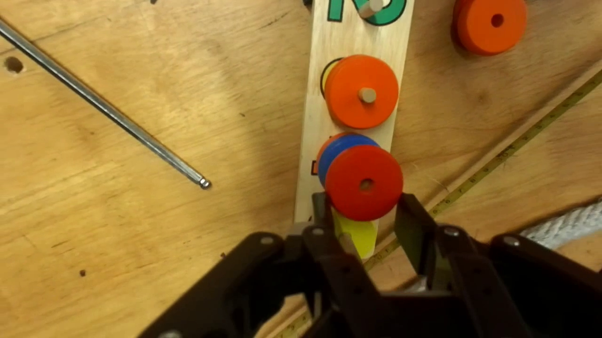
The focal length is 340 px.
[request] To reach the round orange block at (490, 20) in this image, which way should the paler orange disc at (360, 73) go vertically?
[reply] up
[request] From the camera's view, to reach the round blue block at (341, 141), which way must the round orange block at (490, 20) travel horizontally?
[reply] left
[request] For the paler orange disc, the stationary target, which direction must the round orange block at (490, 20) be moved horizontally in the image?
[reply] left
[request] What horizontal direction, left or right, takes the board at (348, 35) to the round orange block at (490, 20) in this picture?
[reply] right
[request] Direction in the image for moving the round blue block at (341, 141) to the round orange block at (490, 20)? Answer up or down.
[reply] up
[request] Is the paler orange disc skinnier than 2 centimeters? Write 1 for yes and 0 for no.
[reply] 0
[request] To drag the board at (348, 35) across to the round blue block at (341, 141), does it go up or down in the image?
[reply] down
